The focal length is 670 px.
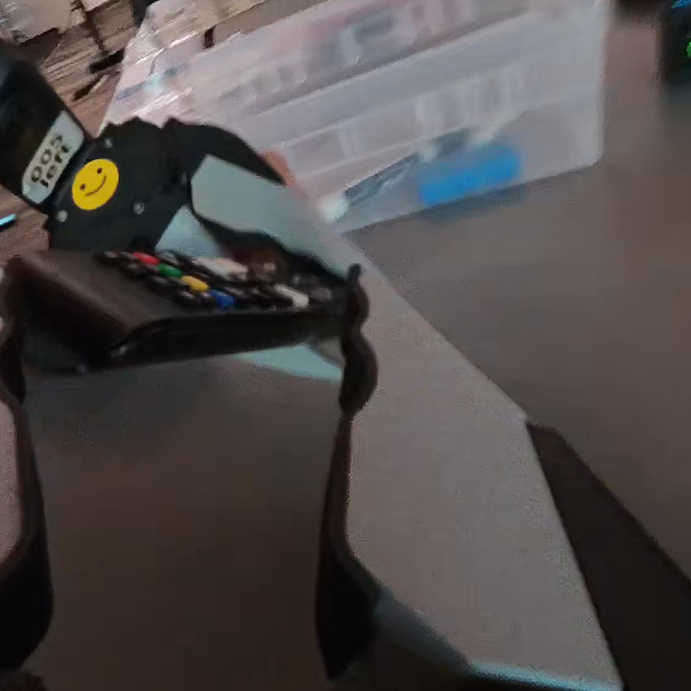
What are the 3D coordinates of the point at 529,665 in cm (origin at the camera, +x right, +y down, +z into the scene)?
(1.5, 3.0, 6.9)

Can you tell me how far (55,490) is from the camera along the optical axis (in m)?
0.343

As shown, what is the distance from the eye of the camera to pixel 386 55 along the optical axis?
580 millimetres

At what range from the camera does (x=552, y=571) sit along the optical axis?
79 mm

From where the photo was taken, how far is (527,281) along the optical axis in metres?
0.380

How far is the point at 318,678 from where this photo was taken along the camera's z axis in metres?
0.241

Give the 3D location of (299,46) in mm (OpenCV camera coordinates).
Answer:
(-48, -258, 572)

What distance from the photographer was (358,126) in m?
0.415

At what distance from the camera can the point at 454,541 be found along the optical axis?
3.14 inches

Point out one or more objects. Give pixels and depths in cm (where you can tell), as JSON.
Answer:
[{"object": "remote", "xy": [190, 304], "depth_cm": 15.6}, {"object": "clear plastic bin", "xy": [423, 85]}, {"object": "grey table", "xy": [681, 352], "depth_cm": 31.9}, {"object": "yellow smiley sticker", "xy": [95, 183], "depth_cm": 28.3}]

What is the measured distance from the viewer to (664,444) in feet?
0.940
